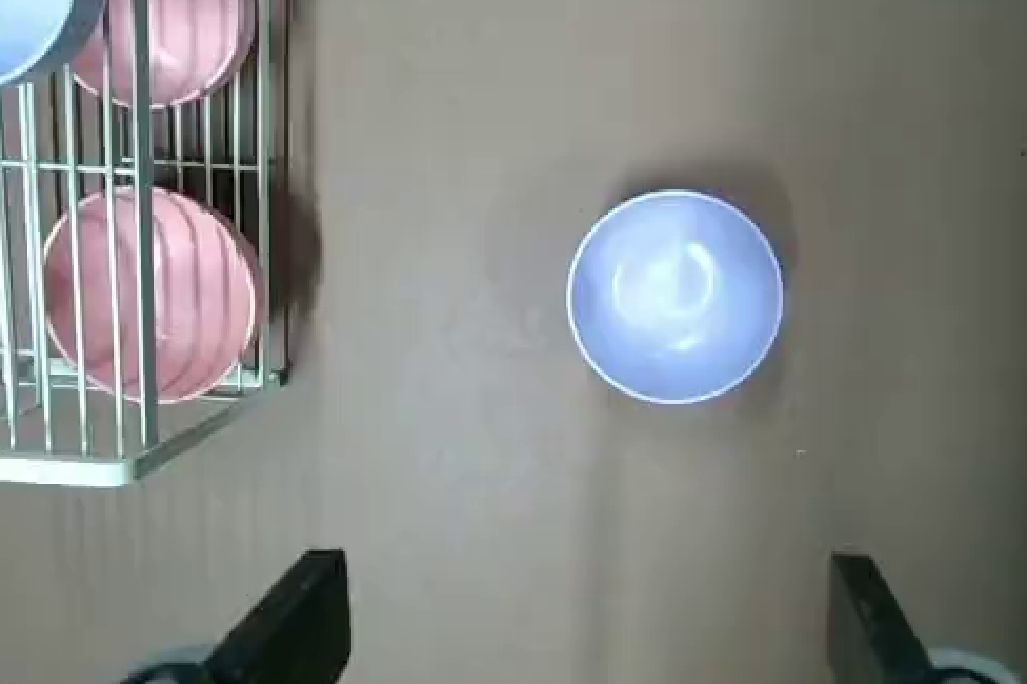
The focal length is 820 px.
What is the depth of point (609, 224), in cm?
52.8
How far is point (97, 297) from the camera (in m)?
0.49
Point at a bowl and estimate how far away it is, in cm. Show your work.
Pixel: (676, 297)
Edges: (567, 296), (783, 296)
Apparent span = 783 - 567 = 216 px
Real span ≈ 13.9 cm
Distance = focal length * real span / apparent span = 820 * 13.9 / 216 = 52.8 cm
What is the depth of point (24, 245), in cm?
56.2
